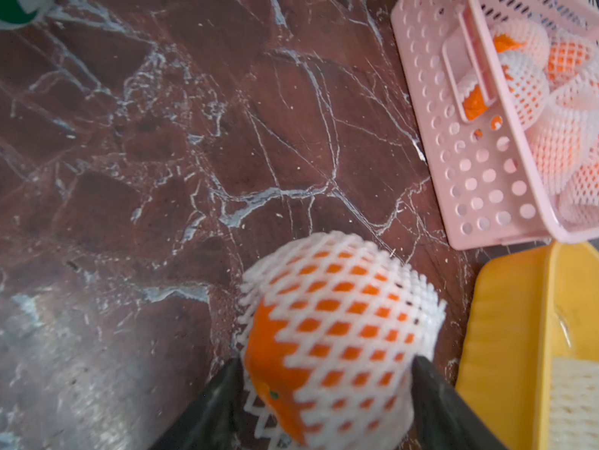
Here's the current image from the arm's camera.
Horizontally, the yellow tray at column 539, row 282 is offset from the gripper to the right.
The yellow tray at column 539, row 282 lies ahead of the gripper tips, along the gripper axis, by 0.073 m.
